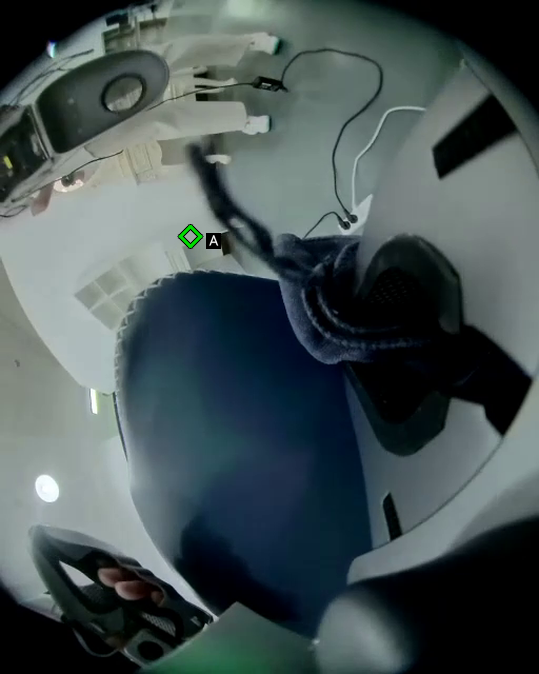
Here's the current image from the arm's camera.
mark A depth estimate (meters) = 1.25
